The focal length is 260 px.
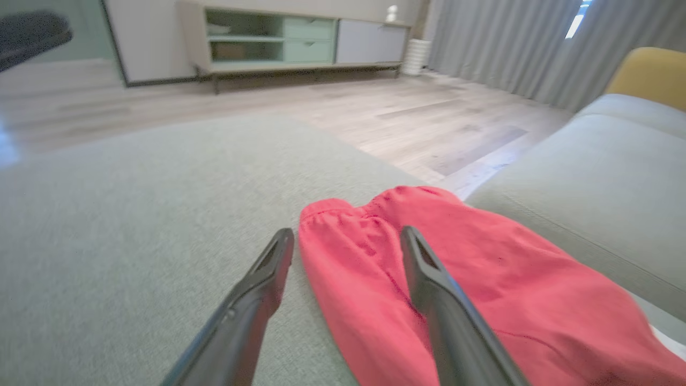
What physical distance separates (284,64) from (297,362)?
2.141 metres

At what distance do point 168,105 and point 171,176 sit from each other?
156.7 centimetres

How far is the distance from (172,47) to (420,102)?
1.842 m

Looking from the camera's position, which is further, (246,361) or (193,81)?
(193,81)

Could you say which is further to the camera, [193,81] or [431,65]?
[431,65]

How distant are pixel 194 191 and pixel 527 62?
363.6 centimetres

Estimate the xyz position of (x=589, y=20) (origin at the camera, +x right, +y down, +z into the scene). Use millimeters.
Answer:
(2282, -1801, 2280)

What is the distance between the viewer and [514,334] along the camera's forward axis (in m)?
0.130

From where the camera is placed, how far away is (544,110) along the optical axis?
2455 millimetres

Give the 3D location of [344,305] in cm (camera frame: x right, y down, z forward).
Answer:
(0.1, 5.6, 16.3)

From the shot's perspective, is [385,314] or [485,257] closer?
[385,314]

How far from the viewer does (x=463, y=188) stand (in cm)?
111.3

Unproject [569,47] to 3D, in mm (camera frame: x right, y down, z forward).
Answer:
(2218, -1635, 2459)

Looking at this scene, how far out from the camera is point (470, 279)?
180mm

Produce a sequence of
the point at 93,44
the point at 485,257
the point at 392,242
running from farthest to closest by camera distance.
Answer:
the point at 93,44
the point at 392,242
the point at 485,257

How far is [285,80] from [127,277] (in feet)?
7.750

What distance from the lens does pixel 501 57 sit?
289.7 centimetres

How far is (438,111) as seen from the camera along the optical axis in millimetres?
1983

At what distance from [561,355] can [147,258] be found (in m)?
0.279

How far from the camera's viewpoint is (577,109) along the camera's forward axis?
8.417 feet

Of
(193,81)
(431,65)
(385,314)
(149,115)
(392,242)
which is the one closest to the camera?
(385,314)

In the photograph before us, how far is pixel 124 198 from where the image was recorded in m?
0.270

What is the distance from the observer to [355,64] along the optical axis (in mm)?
2301
